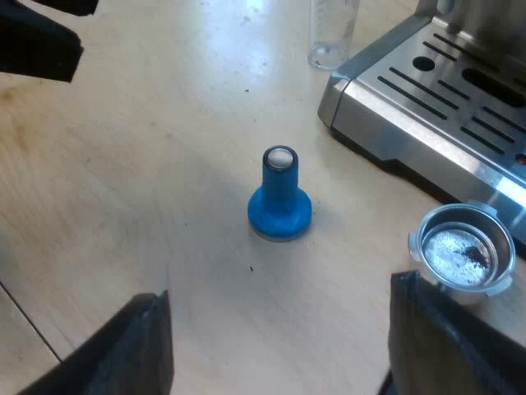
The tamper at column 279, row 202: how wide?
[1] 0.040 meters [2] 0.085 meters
[1]
